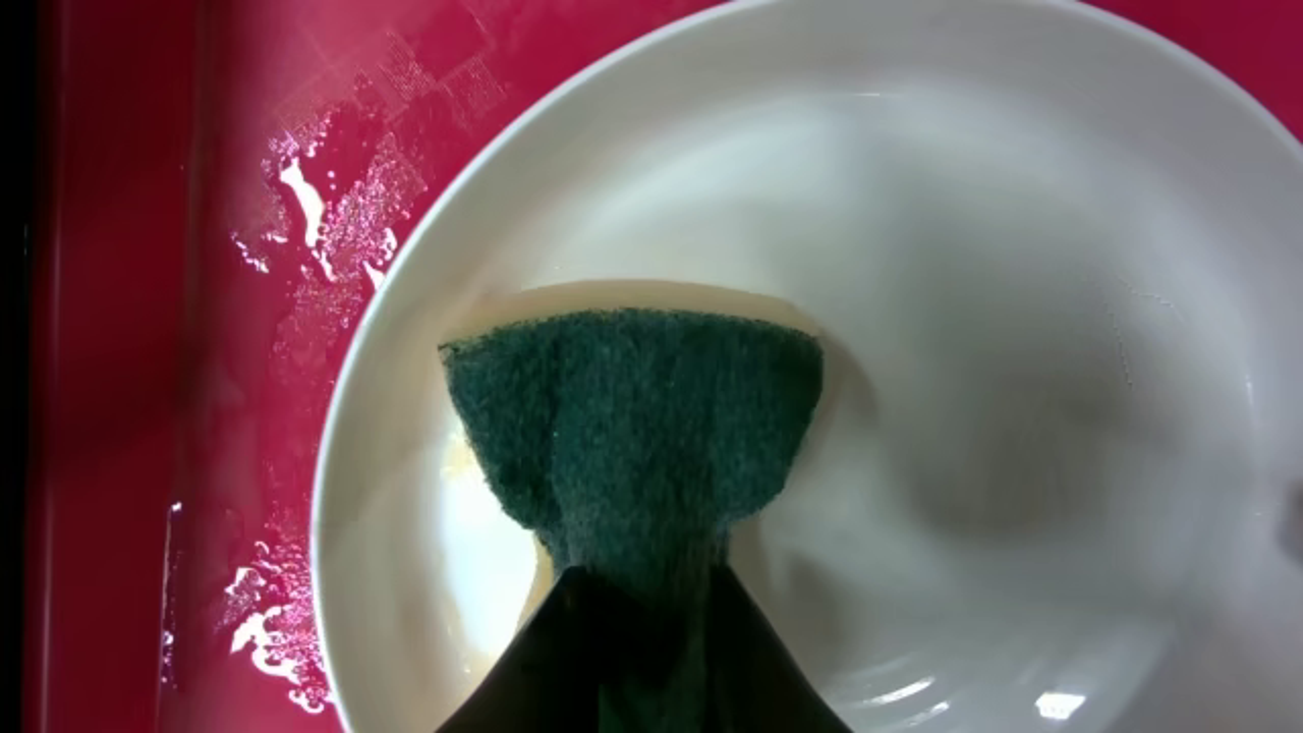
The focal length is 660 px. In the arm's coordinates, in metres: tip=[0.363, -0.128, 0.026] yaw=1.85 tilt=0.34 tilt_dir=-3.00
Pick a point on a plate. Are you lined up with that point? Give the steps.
Plate: at (970, 172)
Going straight down, the gripper lands at: (645, 602)
Error right in the picture ≈ 0.056 m
Error up in the picture ≈ 0.066 m
Picture right, in the arm's axes = (cos(yaw), sin(yaw)) = (cos(1.85), sin(1.85)) = (-0.276, 0.961)
Picture up, in the arm's axes = (-sin(yaw), cos(yaw)) = (-0.961, -0.276)
Move = error right × picture right + error up × picture up = 0.056 × (-0.276, 0.961) + 0.066 × (-0.961, -0.276) = (-0.079, 0.036) m
Goal = tip + move = (0.363, -0.128) + (-0.079, 0.036) = (0.284, -0.092) m
Distance to move = √((-0.079)² + 0.036²) = 0.087 m
Lined up (within 0.02 m)? 0.087 ≥ 0.02, so no
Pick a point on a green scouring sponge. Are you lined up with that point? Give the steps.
Green scouring sponge: at (636, 385)
Going straight down, the gripper lands at: (645, 602)
Error right in the picture ≈ -0.001 m
Error up in the picture ≈ 0.032 m
Picture right, in the arm's axes = (cos(yaw), sin(yaw)) = (cos(1.85), sin(1.85)) = (-0.276, 0.961)
Picture up, in the arm's axes = (-sin(yaw), cos(yaw)) = (-0.961, -0.276)
Move = error right × picture right + error up × picture up = -0.001 × (-0.276, 0.961) + 0.032 × (-0.961, -0.276) = (-0.030, -0.010) m
Goal = tip + move = (0.363, -0.128) + (-0.030, -0.010) = (0.333, -0.138) m
Distance to move = √((-0.030)² + (-0.010)²) = 0.032 m
Lined up (within 0.02 m)? 0.032 ≥ 0.02, so no
